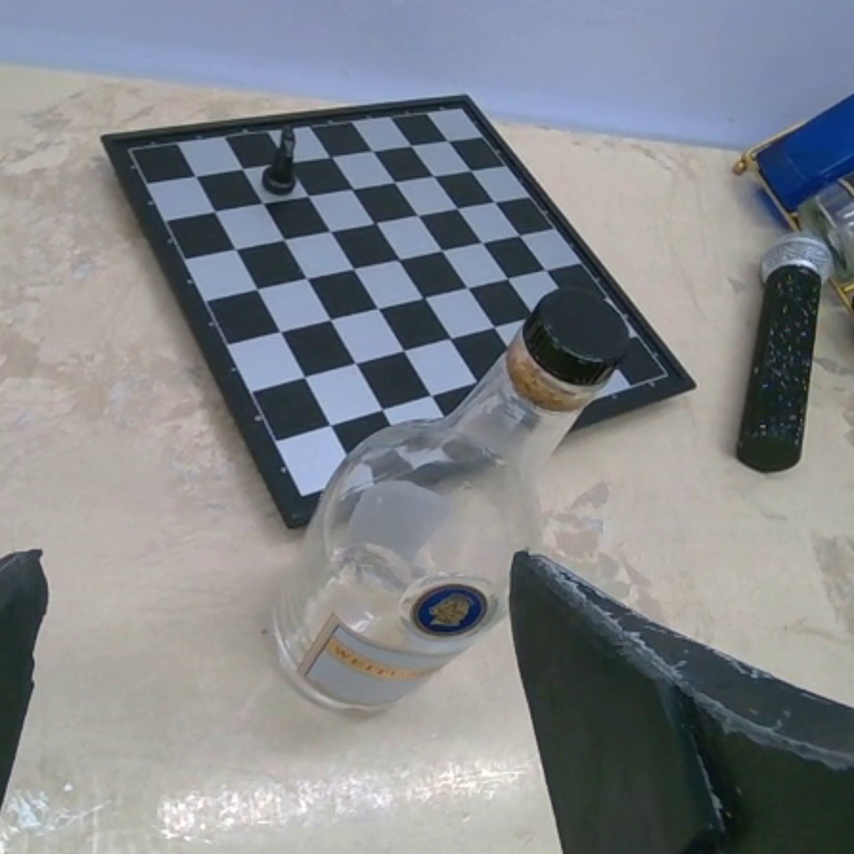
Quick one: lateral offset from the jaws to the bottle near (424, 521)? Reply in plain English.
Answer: For the bottle near (424, 521): 1.7in right.
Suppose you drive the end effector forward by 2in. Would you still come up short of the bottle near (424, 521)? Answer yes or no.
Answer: Yes
